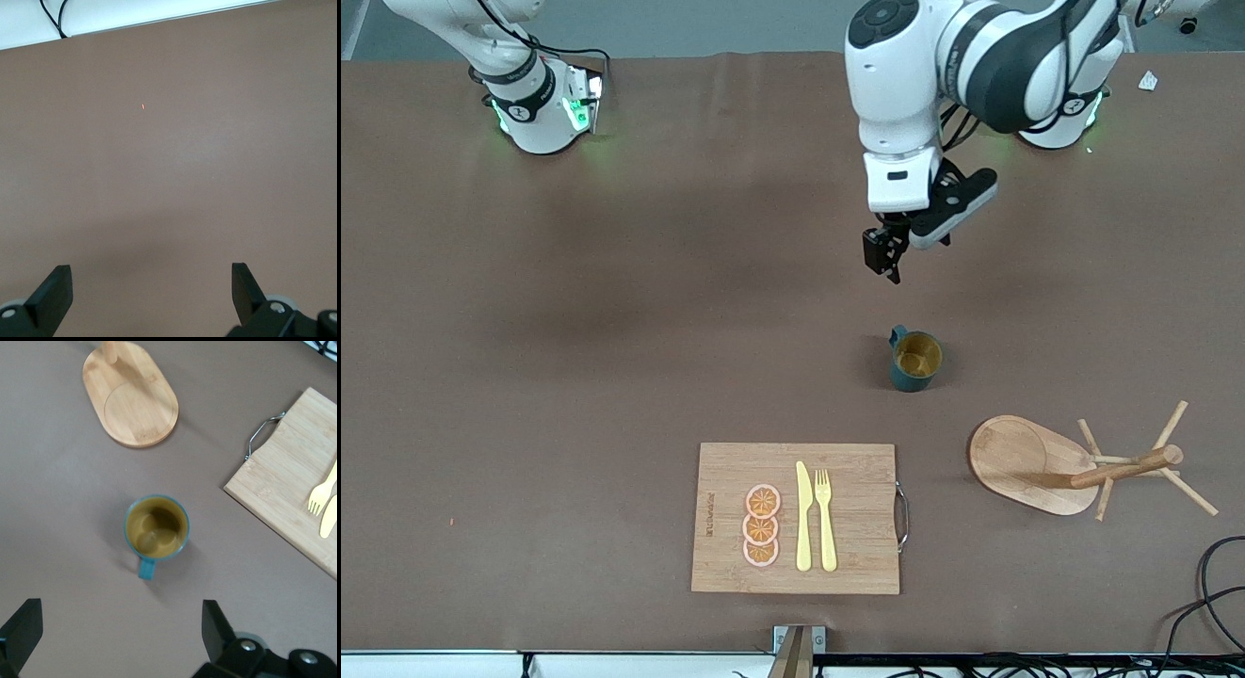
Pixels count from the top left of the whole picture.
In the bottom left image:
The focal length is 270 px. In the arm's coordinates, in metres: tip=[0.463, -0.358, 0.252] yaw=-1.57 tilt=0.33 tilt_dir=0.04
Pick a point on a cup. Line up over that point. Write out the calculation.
Cup: pixel (157, 526)
Going straight down, the gripper lands at: (136, 593)
Gap right in the image: about 0.034 m
Gap up in the image: about 0.100 m
Image right, in the arm's axes = (cos(yaw), sin(yaw)) = (cos(-1.57), sin(-1.57)) = (0.001, -1.000)
Image up, in the arm's axes = (-sin(yaw), cos(yaw)) = (1.000, 0.001)
Move = gap right * image right + gap up * image up = 0.034 * (0.001, -1.000) + 0.100 * (1.000, 0.001) = (0.100, -0.034) m
Target = tip + move = (0.463, -0.358) + (0.100, -0.034) = (0.563, -0.392) m
Distance to move = sqrt(0.100^2 + (-0.034)^2) = 0.106 m
Lined up to begin with (within 0.02 m)? 0.106 >= 0.02, so no
